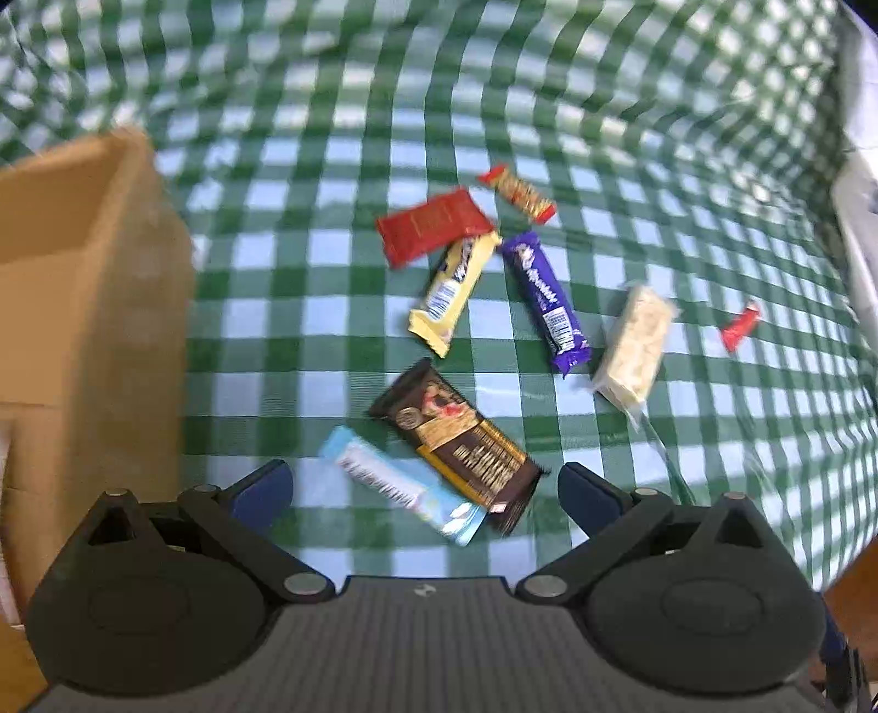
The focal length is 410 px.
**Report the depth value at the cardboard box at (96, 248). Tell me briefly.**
136 mm.

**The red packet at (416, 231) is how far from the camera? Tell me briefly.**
The red packet at (416, 231) sits about 294 mm away.

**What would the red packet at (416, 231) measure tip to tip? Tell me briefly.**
I'd say 77 mm.

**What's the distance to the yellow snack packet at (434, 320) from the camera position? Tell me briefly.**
269 mm or so.

